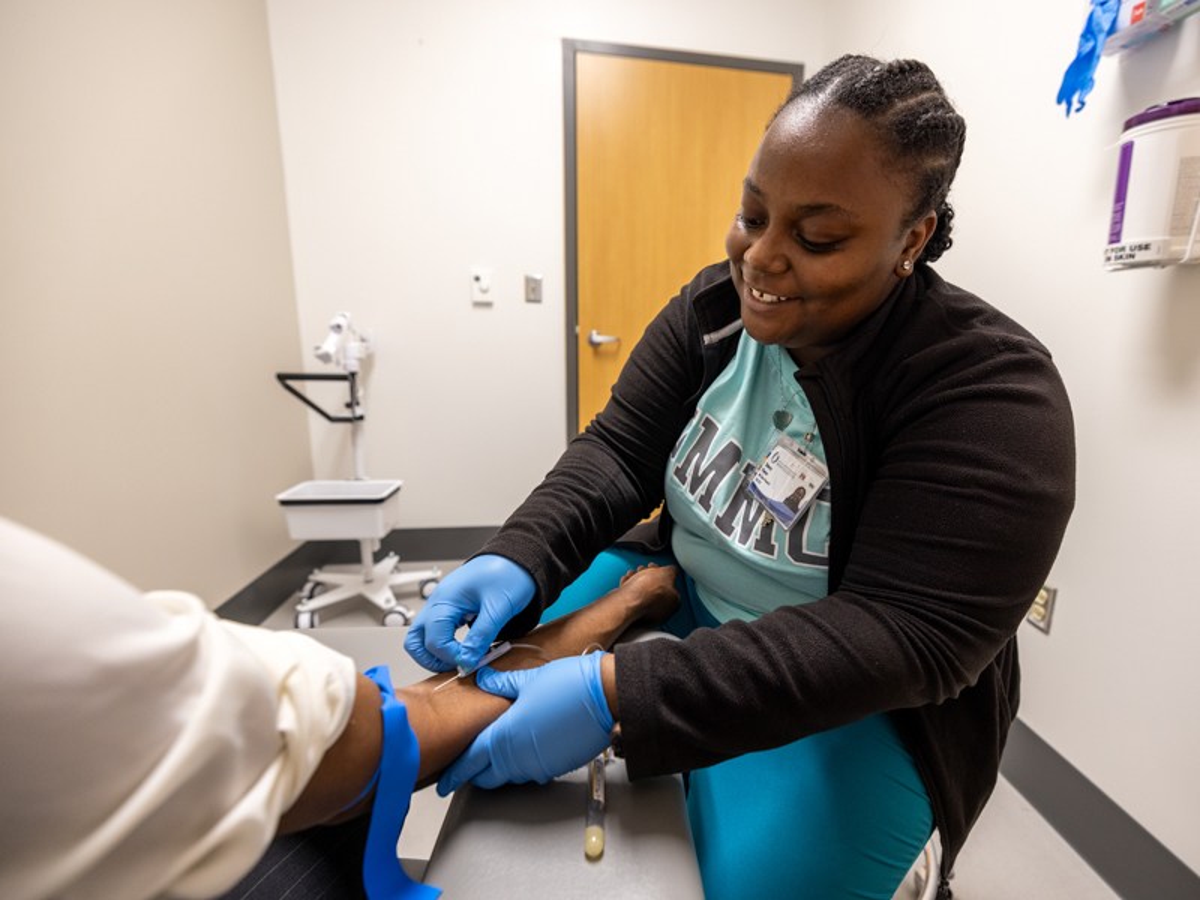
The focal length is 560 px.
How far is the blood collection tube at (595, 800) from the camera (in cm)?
55.1
